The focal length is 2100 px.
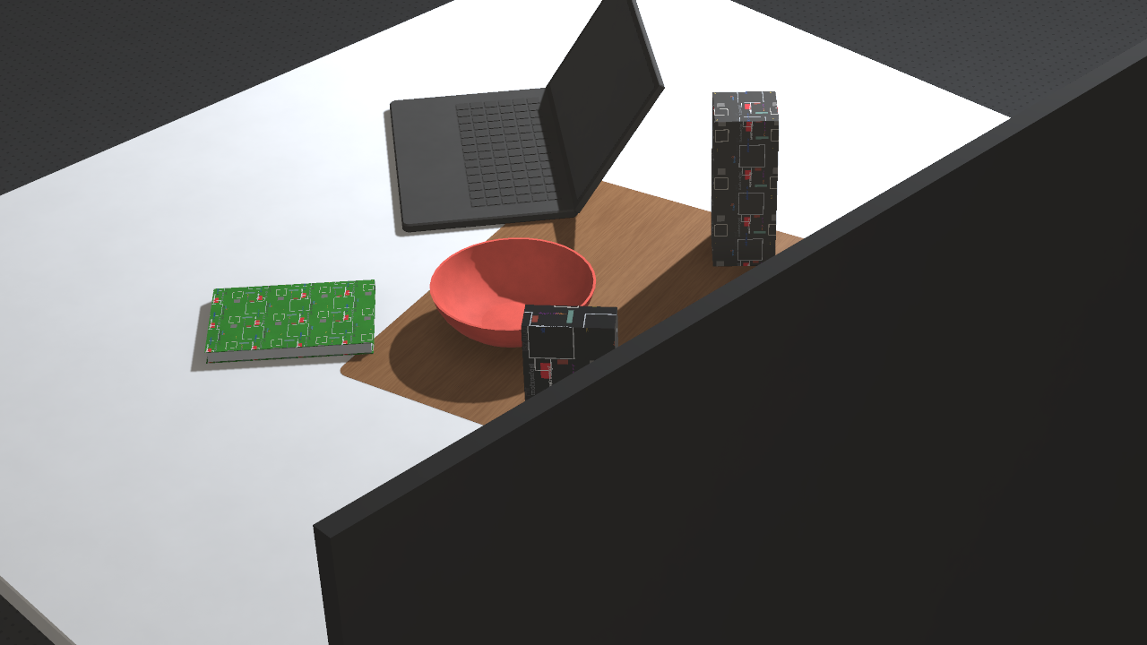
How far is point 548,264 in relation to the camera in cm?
243.7

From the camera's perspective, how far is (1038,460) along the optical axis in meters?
2.176

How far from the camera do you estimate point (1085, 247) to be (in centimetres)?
205.7

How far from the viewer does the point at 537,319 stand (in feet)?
6.877

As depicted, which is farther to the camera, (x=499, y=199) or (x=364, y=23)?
(x=364, y=23)

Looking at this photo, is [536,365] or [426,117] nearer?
[536,365]

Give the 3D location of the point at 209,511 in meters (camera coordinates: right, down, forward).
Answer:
(-0.371, 0.193, 2.140)

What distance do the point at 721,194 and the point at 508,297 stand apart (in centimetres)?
27.4

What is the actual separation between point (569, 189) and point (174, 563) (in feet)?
2.547

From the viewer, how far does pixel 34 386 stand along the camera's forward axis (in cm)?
232.7

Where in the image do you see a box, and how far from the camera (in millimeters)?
(744, 177), 2411 millimeters

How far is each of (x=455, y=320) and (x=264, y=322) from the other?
0.234m

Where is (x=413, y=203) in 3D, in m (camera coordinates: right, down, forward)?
(-0.198, -0.147, 2.596)

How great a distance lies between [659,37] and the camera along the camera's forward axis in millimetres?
2969

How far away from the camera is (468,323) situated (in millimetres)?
2302

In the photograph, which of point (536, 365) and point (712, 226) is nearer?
point (536, 365)

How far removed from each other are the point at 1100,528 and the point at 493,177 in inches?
33.65

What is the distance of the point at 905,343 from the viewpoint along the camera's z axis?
188.8 cm

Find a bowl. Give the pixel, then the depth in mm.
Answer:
(505, 283), 2442 mm
